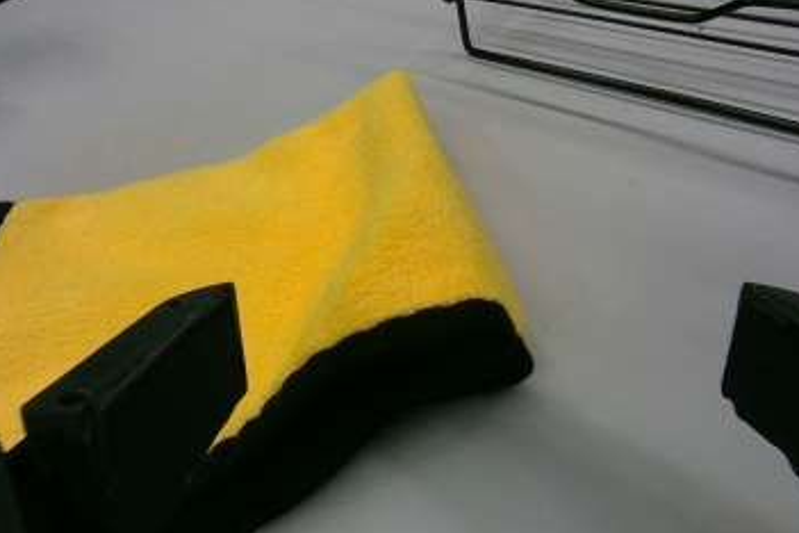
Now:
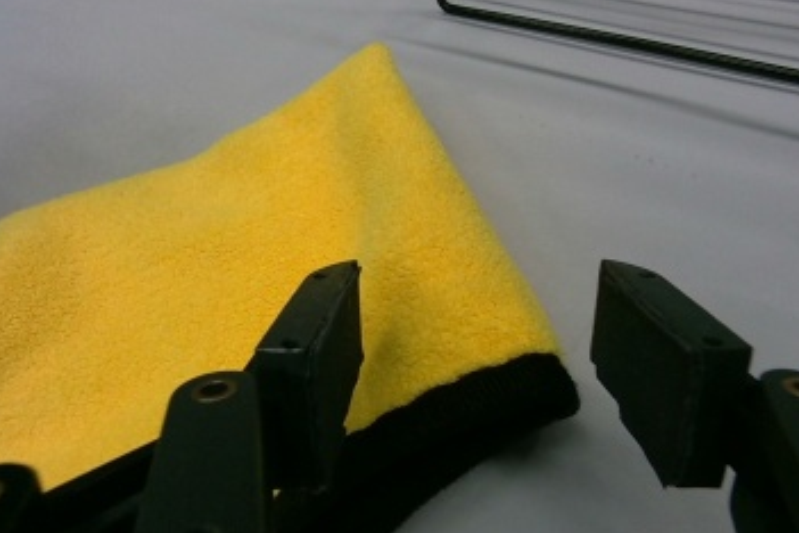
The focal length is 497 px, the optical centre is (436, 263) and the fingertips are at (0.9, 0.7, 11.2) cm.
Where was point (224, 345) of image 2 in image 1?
[243, 301]
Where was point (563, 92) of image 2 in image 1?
[563, 124]
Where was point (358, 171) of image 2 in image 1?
[371, 170]
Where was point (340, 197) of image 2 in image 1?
[354, 191]
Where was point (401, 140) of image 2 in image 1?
[404, 139]
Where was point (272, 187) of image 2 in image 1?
[299, 182]
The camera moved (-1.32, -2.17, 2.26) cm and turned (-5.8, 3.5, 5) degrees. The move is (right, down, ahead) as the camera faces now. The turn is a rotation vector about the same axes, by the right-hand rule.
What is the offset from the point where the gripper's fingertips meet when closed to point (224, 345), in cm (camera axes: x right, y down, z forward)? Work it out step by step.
Match in image 1: (243, 301)
Lens distortion: small
Corrected for the turn = (243, 301) rotated by (5.8, -3.5, -5) degrees = (210, 269)
Parallax in y = 269 - 345 = -76 px
Pixels from centre = 269 - 263 = 6 px
Depth = (focal length * move down - pixels from centre * move ahead) / parallax = (497 * (-2.17) - 6 * 2.26) / (-76) = (-1078.49 - 13.56) / (-76) = -1092.05 / (-76) = 14.4 cm
Right of the camera = (x - centre x) * depth / focal length = (224 - 436) * 14.4 / 497 = -6.1 cm
Down from the camera = (y - centre y) * depth / focal length = (345 - 263) * 14.4 / 497 = 2.4 cm
From the fingertips = (right, down, depth) - fingertips = (-6.1, 2.4, 14.4) - (0.9, 0.7, 11.2) = (-7.0, 1.7, 3.2) cm
Would closing now pinch that exact spot? no
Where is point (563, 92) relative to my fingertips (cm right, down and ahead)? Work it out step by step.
Match in image 1: (563, 124)
Lens distortion: small
Corrected for the turn = (563, 124) rotated by (5.8, -3.5, -5) degrees = (520, 61)
Parallax in x = 520 - 563 = -43 px
Pixels from centre = 520 - 436 = 84 px
Depth = (focal length * move right - pixels from centre * move ahead) / parallax = (497 * (-1.32) - 84 * 2.26) / (-43) = (-656.04 - 189.84) / (-43) = -845.88 / (-43) = 19.7 cm
Right of the camera = (x - centre x) * depth / focal length = (563 - 436) * 19.7 / 497 = 5.0 cm
Down from the camera = (y - centre y) * depth / focal length = (92 - 263) * 19.7 / 497 = -6.8 cm
From the fingertips = (right, down, depth) - fingertips = (5.0, -6.8, 19.7) - (0.9, 0.7, 11.2) = (4.1, -7.5, 8.5) cm
Would closing now pinch that exact spot? no
